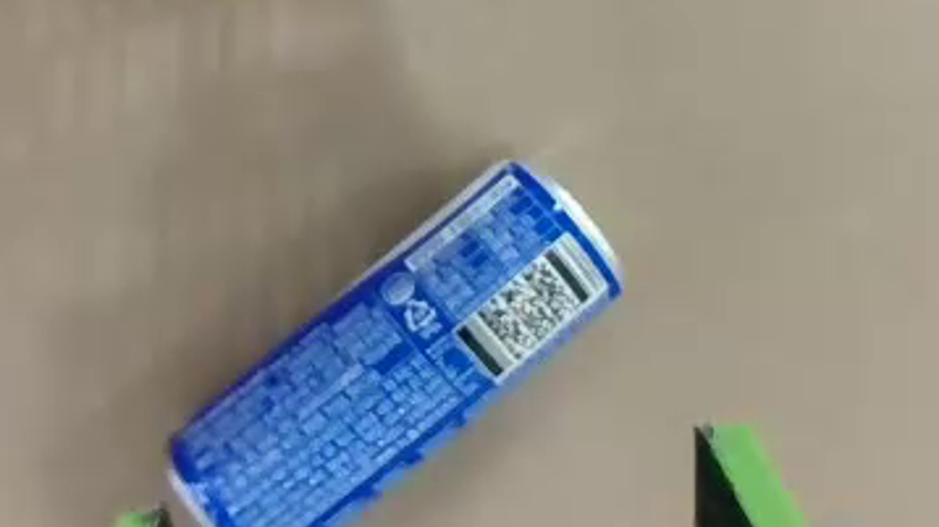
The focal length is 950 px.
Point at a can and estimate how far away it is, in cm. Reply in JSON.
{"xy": [397, 360], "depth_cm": 24.3}
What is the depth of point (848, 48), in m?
0.312
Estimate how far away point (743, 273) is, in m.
0.313
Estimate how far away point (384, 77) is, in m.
0.276
